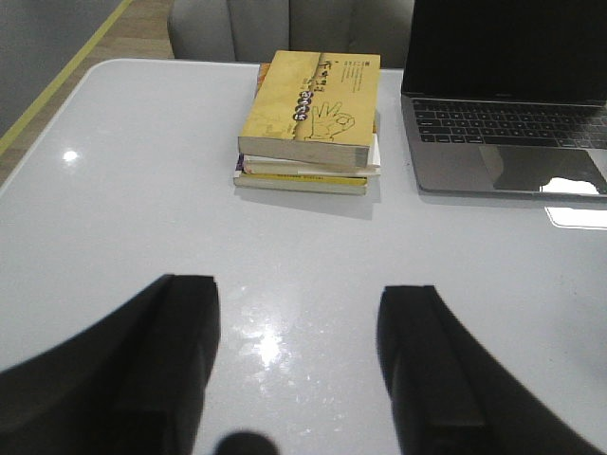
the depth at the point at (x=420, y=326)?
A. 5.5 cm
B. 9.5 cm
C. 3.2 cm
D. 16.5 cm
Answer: B
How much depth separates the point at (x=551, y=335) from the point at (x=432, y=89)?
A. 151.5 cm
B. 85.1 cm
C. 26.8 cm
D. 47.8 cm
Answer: C
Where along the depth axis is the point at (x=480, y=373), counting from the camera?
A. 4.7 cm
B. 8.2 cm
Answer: B
